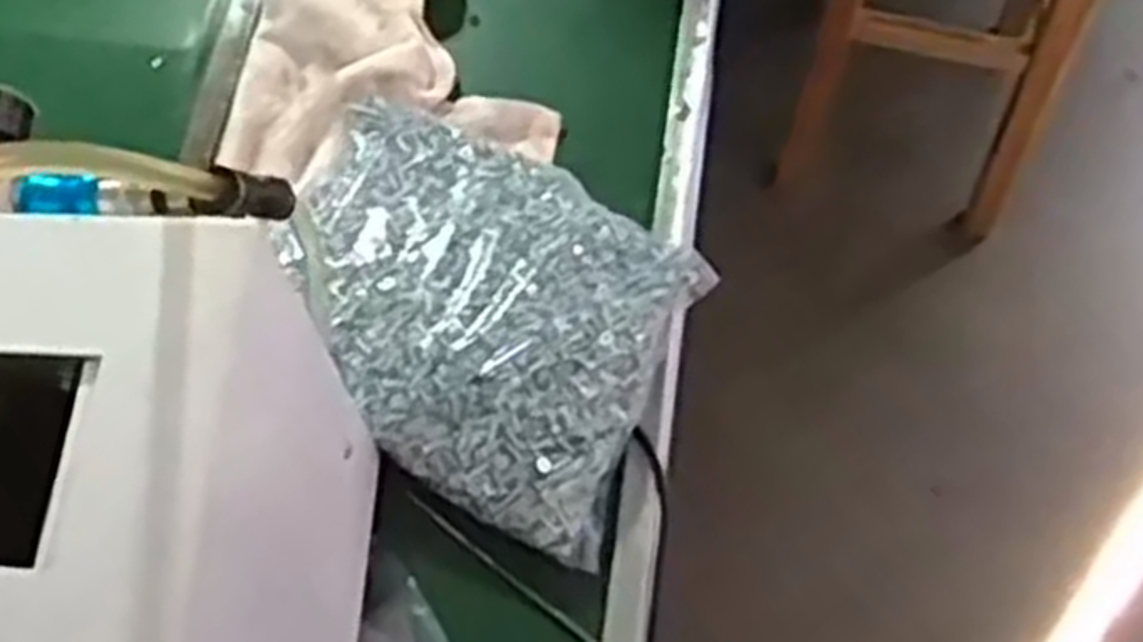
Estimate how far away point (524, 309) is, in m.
0.690
